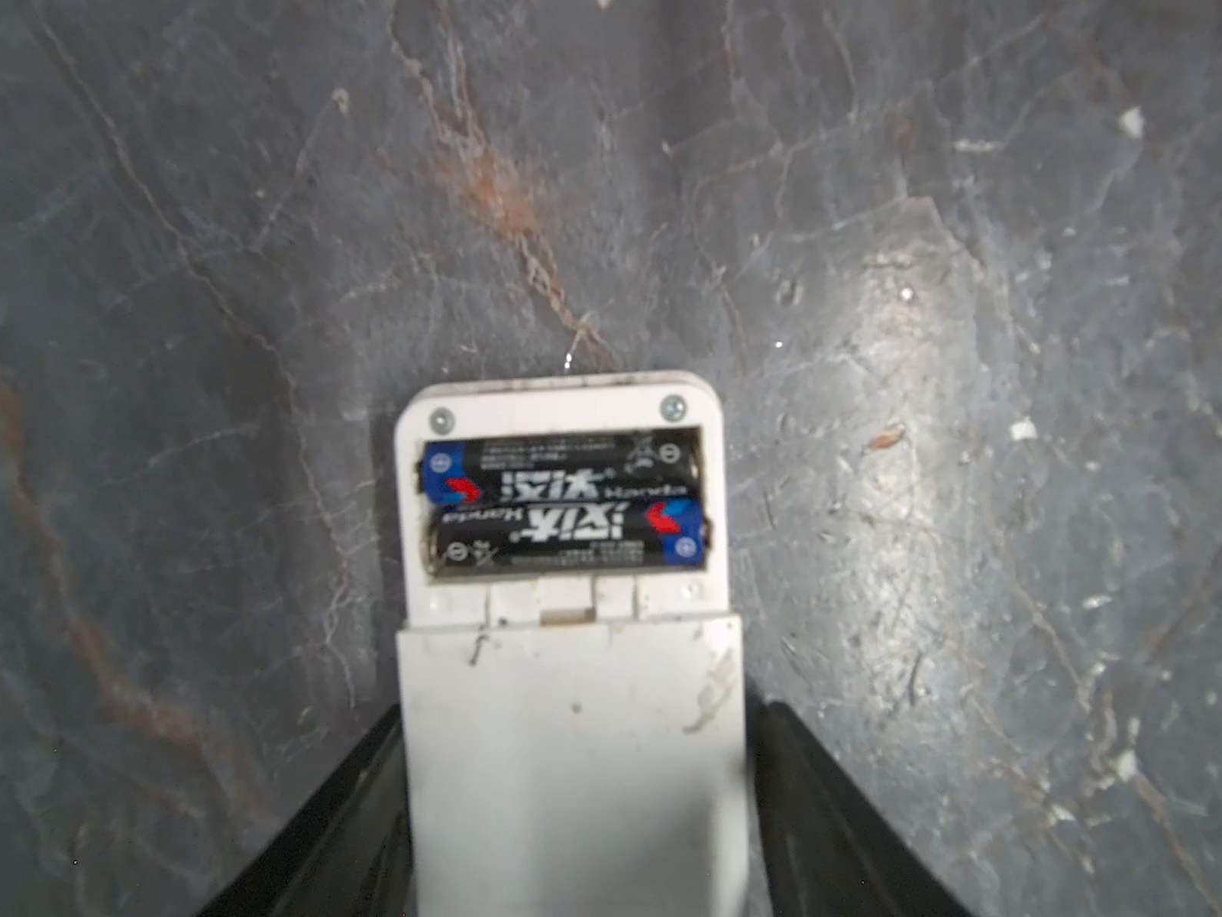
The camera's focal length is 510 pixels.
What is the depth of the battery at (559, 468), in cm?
8.3
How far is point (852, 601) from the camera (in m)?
0.096
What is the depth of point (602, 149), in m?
0.091
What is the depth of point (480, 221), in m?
0.092
